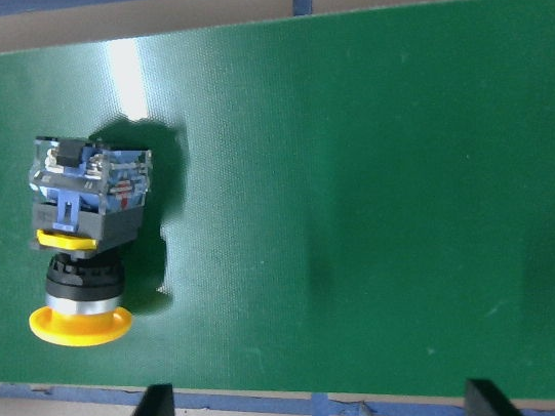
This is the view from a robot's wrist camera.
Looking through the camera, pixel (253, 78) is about nineteen centimetres away.
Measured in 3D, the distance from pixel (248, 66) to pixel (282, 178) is five centimetres.
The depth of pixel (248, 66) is nineteen centimetres.
